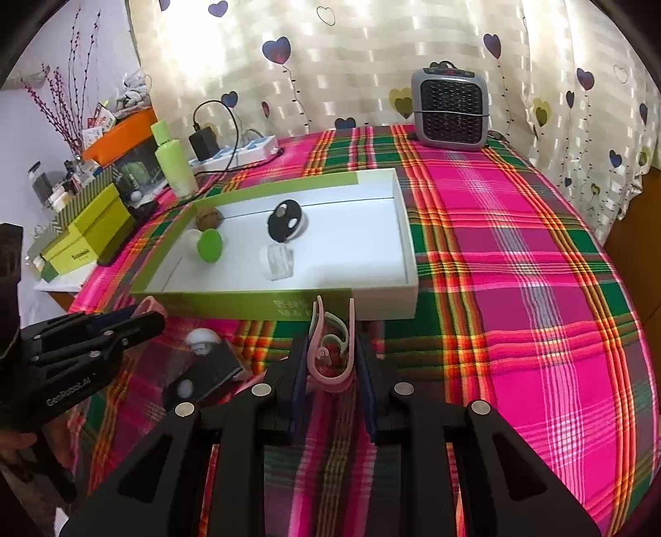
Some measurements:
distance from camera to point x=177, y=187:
36.9 cm
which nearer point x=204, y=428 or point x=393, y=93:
point x=204, y=428
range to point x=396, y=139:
38.3 cm
